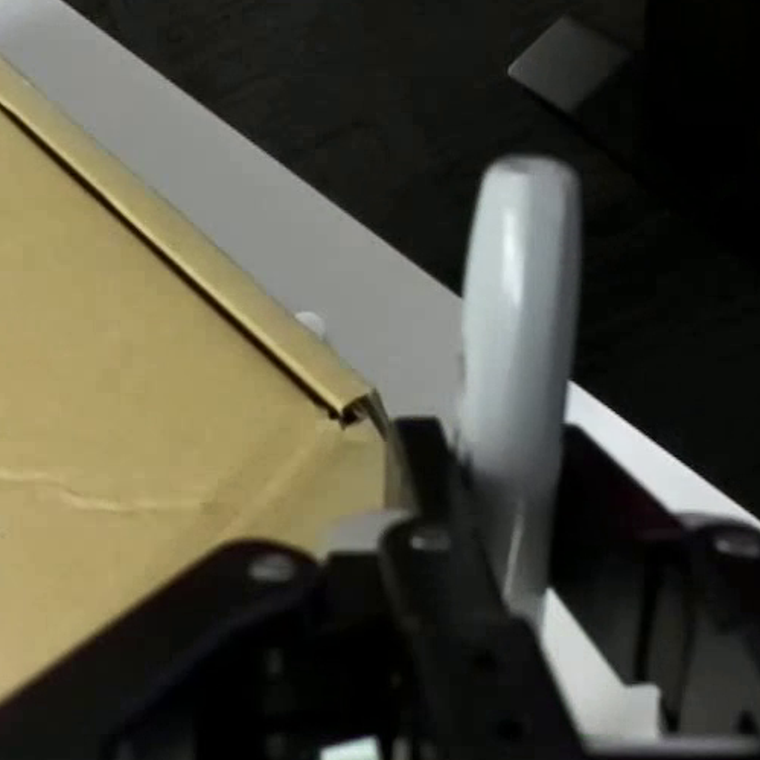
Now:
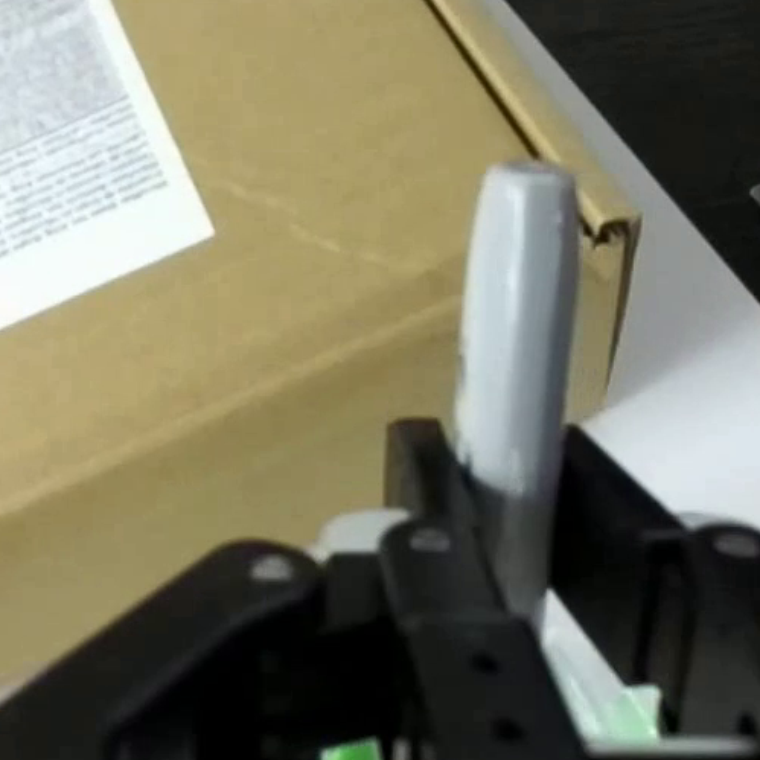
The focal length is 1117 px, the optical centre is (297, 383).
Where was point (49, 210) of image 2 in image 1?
out of view
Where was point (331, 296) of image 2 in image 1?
[125, 558]
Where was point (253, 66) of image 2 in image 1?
out of view
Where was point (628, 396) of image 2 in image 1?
hidden
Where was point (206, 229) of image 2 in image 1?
out of view
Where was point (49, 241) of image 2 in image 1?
out of view
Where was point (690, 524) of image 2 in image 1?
on the gripper
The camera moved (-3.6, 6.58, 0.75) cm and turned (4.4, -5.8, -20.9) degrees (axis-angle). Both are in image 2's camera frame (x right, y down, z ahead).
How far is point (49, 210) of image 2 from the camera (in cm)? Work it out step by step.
Match in image 1: out of view, so can't triangulate
Estimated depth: about 27.1 cm
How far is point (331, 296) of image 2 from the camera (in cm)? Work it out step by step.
Match in image 1: (125, 558)
Lens distortion: small
Without the rotation = (125, 558) rotated by (-4.4, 5.8, 20.9) degrees = (169, 589)
Shift in y = 589 - 296 = 293 px
Pixels from centre = 589 - 383 = 206 px
Depth = (focal length * move down - pixels from centre * move ahead) / shift = (1117 * 6.58 - 206 * 0.75) / 293 = (7349.86 - 154.5) / 293 = 7195.36 / 293 = 24.6 cm
